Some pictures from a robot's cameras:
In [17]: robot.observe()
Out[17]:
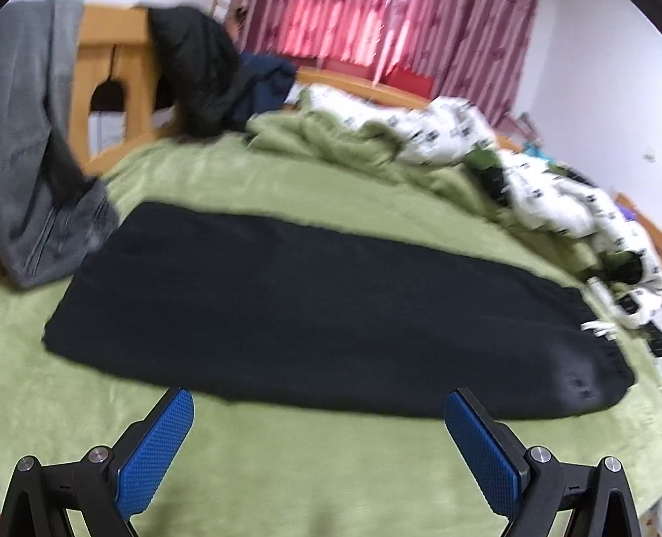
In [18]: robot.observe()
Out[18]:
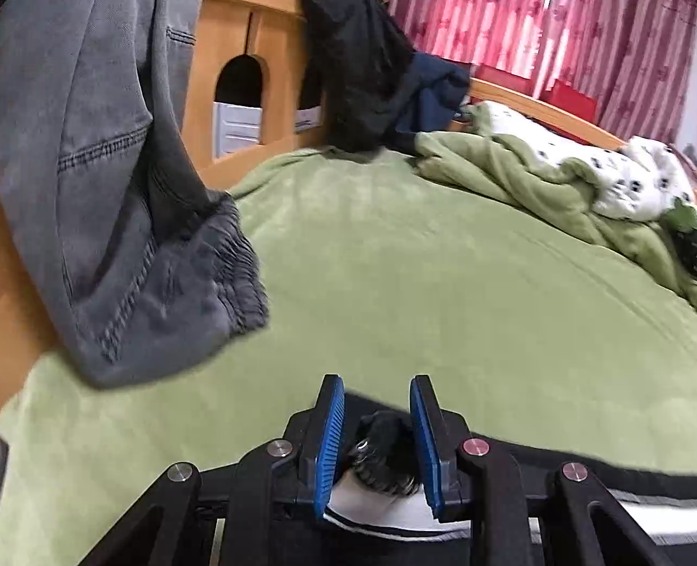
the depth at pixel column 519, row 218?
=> about 0.599 metres
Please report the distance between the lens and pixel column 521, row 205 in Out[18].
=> about 0.639 metres
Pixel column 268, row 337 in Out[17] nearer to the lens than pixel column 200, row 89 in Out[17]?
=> yep
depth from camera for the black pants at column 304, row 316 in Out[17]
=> about 0.299 metres
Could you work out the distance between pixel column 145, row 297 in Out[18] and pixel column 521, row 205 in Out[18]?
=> about 0.698 metres
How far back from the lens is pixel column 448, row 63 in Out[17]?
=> about 1.875 metres
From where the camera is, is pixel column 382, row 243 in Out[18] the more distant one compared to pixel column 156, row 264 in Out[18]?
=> yep
